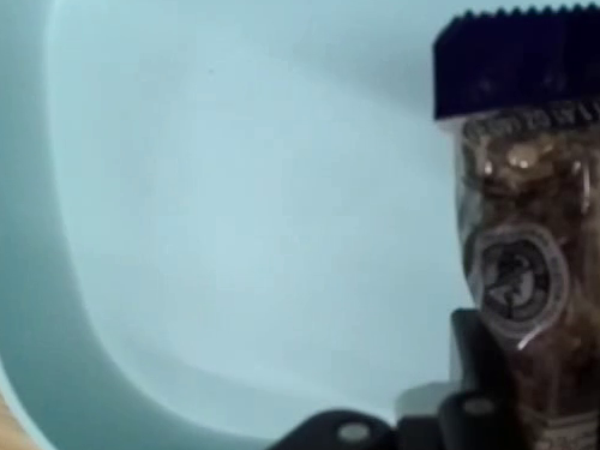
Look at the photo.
From the camera's point of view, is the spot at <597, 352> more than 0.06 meters away?
(A) Yes (B) No
(A)
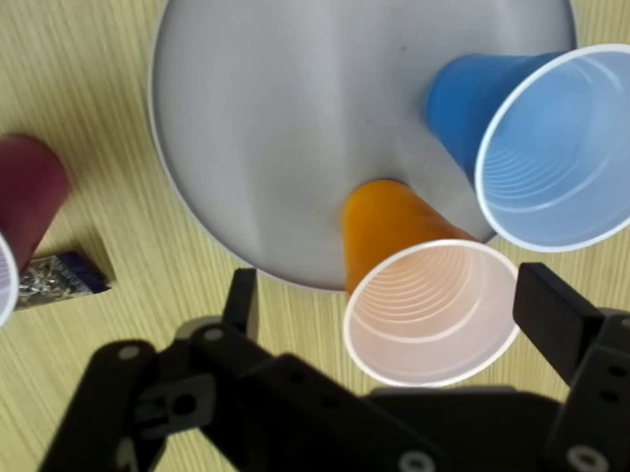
From the camera's point of view, is the spot at <397, 446> more than 0.03 meters away?
(A) No (B) Yes
(B)
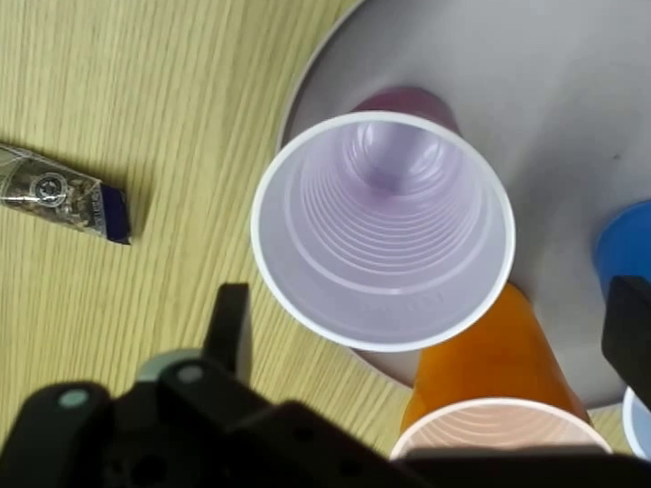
From the camera's point of view, is the spot at <346, 363> more than 0.95 meters away?
(A) No (B) Yes
(A)
